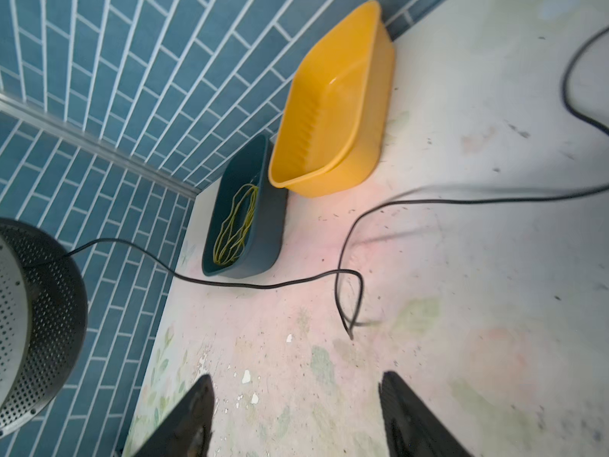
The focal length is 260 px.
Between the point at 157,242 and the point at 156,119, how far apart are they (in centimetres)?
36.0

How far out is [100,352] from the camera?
2.142ft

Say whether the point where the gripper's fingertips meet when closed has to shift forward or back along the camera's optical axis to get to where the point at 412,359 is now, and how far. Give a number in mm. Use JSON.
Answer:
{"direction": "forward", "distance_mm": 130}

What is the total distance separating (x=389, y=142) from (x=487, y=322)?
0.703 ft

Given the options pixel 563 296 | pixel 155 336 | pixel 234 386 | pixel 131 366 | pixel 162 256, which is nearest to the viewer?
pixel 563 296

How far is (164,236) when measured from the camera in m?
0.833

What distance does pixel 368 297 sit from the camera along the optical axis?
27.4 centimetres

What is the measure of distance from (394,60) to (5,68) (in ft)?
2.681

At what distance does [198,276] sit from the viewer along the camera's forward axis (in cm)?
62.2

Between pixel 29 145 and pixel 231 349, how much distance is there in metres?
0.749

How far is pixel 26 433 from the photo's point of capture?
533mm

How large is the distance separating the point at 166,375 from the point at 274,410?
398 mm

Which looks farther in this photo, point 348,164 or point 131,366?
point 131,366

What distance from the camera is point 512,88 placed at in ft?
0.812

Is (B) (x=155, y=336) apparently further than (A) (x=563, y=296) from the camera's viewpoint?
Yes

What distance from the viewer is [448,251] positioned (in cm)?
23.4

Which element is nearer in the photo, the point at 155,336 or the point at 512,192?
the point at 512,192

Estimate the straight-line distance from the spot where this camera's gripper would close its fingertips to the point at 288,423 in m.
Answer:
0.250

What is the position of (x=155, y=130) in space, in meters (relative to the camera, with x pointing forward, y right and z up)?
(0.678, -0.399, 0.242)

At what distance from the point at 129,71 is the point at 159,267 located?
1.679 feet

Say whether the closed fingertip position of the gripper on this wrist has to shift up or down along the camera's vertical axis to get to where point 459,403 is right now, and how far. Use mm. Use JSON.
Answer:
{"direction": "down", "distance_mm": 66}

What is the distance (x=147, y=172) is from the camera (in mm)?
822

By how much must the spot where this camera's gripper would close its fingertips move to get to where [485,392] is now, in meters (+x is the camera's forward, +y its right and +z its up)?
(0.090, 0.132, -0.054)

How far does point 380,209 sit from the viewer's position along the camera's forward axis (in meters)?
0.302

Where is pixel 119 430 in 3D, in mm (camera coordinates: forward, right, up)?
(644, -496, -505)

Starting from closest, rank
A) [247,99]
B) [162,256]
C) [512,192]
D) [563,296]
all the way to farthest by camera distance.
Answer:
[563,296] → [512,192] → [247,99] → [162,256]

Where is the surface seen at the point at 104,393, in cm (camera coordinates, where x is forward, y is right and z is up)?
(63.9, -52.9, -40.9)
